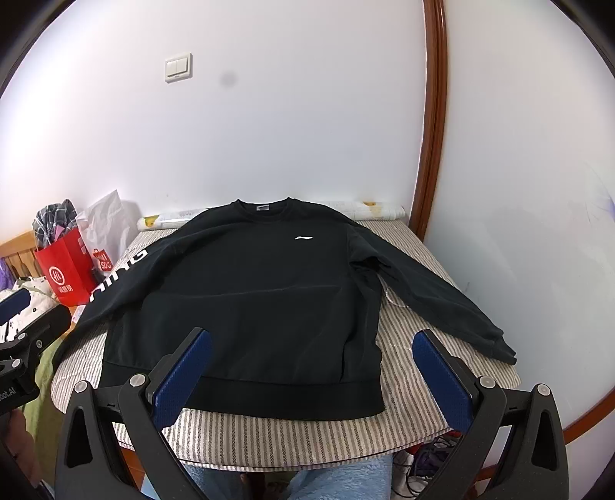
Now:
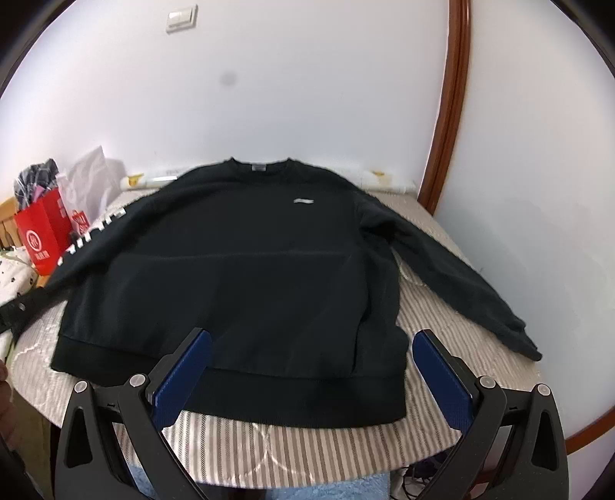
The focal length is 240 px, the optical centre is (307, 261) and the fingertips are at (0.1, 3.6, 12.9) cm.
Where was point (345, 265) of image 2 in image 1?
[338, 295]
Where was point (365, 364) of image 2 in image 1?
[350, 373]
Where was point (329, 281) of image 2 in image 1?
[324, 310]
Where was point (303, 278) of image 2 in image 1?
[303, 308]
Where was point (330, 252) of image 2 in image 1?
[325, 285]
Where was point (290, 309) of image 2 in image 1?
[293, 334]
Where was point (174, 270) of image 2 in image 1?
[201, 307]
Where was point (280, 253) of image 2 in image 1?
[284, 288]
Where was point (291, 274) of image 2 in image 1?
[294, 305]
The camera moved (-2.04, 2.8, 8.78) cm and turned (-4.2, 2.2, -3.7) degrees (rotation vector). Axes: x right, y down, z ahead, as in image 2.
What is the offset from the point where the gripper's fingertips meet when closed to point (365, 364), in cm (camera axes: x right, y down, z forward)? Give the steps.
In image 1: (350, 373)
Lens distortion: small
Without the rotation = (350, 373) rotated by (4.2, -2.2, 3.7) degrees = (333, 354)
Parallax in x = 333 - 365 = -32 px
Pixels from centre = 333 - 307 = 26 px
Depth = (focal length · move right - pixels from centre · move ahead) / parallax = (240 · (-2.04) - 26 · 8.78) / (-32) = (-489.6 - 228.28) / (-32) = -717.88 / (-32) = 22.4 cm
Right of the camera ≈ 6.0 cm
Down from the camera ≈ 10.6 cm
Offset = (right, down, depth) - fingertips = (6.0, 10.6, 22.4) - (0.1, 3.6, 12.9) = (5.9, 7.0, 9.5) cm
If I closed now, would that point be between the fingertips? no
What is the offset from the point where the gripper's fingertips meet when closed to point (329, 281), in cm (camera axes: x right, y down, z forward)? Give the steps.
In image 1: (324, 310)
Lens distortion: small
Without the rotation = (324, 310) rotated by (4.2, -2.2, 3.7) degrees = (312, 293)
Parallax in x = 312 - 329 = -17 px
Pixels from centre = 312 - 307 = 5 px
Depth = (focal length · move right - pixels from centre · move ahead) / parallax = (240 · (-2.04) - 5 · 8.78) / (-17) = (-489.6 - 43.9) / (-17) = -533.5 / (-17) = 31.4 cm
Right of the camera = (x - centre x) · depth / focal length = (329 - 307) · 31.4 / 240 = 2.9 cm
Down from the camera = (y - centre y) · depth / focal length = (281 - 261) · 31.4 / 240 = 2.6 cm
Offset = (right, down, depth) - fingertips = (2.9, 2.6, 31.4) - (0.1, 3.6, 12.9) = (2.8, -1.0, 18.5) cm
If I closed now, would that point be between the fingertips? no
